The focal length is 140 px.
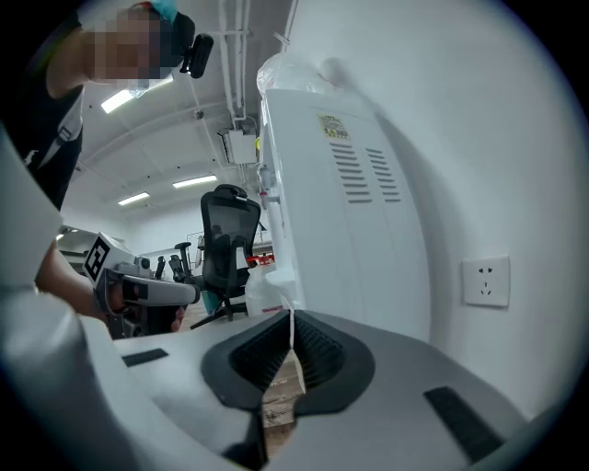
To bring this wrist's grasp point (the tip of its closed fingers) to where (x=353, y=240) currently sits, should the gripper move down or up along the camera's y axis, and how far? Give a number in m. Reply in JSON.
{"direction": "up", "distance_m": 0.051}

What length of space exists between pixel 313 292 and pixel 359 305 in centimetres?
7.3

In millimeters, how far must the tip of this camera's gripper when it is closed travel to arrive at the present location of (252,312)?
669

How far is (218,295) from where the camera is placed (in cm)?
98.2

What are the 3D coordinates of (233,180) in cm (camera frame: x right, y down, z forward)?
(-196.8, -187.2, 402.1)

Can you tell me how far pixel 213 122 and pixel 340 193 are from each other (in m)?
3.317

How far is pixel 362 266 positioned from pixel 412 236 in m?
0.142

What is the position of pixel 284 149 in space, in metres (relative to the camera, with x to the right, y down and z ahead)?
(-0.015, -0.132, 0.183)

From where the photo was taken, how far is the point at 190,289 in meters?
0.140

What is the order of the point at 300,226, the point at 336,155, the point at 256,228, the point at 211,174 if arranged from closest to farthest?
the point at 300,226 < the point at 336,155 < the point at 256,228 < the point at 211,174

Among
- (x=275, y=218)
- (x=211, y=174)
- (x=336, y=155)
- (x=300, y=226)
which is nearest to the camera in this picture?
(x=300, y=226)

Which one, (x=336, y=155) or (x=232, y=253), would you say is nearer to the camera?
(x=336, y=155)

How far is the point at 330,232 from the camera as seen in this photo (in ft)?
0.582

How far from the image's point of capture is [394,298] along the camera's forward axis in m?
0.187

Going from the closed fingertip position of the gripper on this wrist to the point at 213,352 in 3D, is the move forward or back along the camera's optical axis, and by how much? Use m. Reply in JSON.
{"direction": "back", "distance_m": 0.063}

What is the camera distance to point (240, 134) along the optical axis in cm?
214.9

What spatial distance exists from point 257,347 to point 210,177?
403.6 centimetres

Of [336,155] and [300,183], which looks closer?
[300,183]

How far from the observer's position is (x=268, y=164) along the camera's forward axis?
0.901 ft

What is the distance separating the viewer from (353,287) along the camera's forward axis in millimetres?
172

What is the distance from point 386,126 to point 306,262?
0.386 meters

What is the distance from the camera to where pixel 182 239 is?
3.682 metres

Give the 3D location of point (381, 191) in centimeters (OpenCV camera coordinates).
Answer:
(15.2, -8.3, 21.3)

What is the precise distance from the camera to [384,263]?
191 millimetres

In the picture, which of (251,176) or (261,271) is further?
(251,176)

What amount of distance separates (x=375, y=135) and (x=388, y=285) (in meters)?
0.306

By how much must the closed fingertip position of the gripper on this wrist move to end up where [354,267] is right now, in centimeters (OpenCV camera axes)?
(8.9, -1.5, 7.1)
